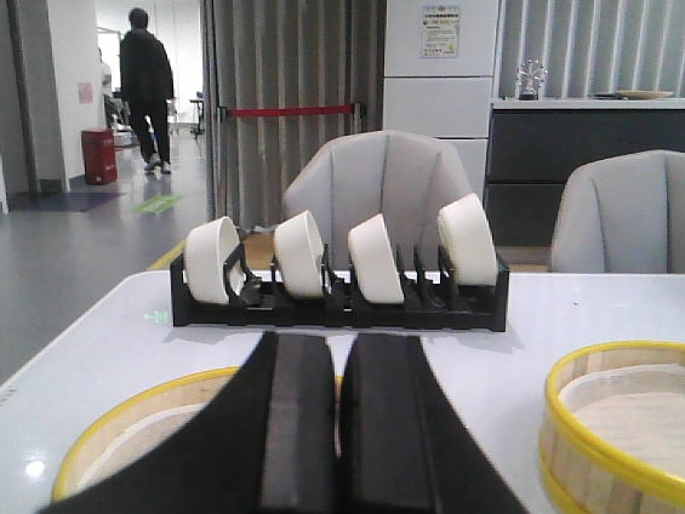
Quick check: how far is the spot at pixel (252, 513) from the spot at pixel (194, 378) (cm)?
Roughly 42.0 cm

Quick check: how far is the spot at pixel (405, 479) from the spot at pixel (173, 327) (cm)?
Roughly 68.2 cm

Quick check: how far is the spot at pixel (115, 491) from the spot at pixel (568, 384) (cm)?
Roughly 48.5 cm

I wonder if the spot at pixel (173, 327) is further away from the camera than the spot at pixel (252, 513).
Yes

